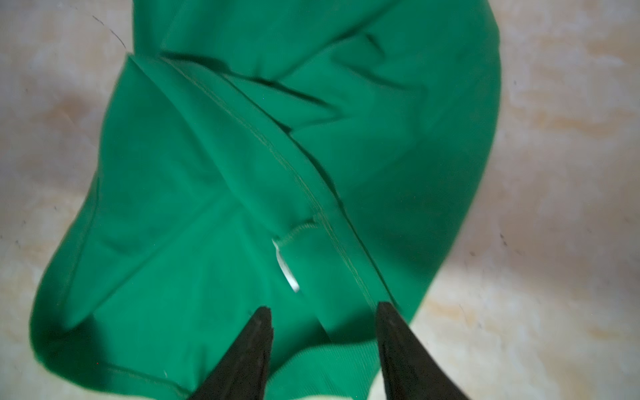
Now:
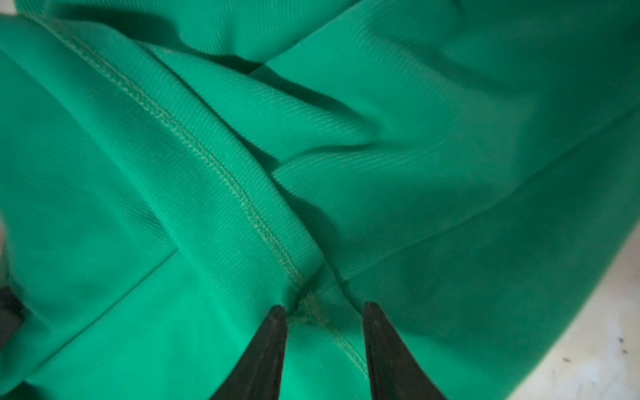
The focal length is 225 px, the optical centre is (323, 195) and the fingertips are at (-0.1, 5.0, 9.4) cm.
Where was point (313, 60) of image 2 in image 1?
[305, 78]
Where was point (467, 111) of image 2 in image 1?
[387, 99]
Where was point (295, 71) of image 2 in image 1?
[295, 83]
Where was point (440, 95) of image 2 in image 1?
[372, 92]
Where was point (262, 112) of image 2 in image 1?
[282, 106]
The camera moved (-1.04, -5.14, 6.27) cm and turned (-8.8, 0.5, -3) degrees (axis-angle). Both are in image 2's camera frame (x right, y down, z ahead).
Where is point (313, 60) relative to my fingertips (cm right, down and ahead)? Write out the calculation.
In image 1: (305, 78)
Lens distortion: small, but non-square pixels can throw off triangulation
Estimated depth ≈ 8.4 cm
Right of the camera ≈ -0.4 cm
Down from the camera ≈ -4.8 cm
From the fingertips = (right, down, depth) - fingertips = (-0.4, -4.8, 8.4) - (-0.1, 5.0, 9.4) = (-0.3, -9.8, -1.0) cm
Would closing now pinch that exact spot? no
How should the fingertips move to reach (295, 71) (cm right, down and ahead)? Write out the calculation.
In image 1: (295, 83)
Lens distortion: small, but non-square pixels can throw off triangulation
Estimated depth ≈ 8.7 cm
Right of the camera ≈ -1.1 cm
Down from the camera ≈ -4.5 cm
From the fingertips = (right, down, depth) - fingertips = (-1.1, -4.5, 8.7) - (-0.1, 5.0, 9.4) = (-1.0, -9.5, -0.7) cm
Would closing now pinch that exact spot? no
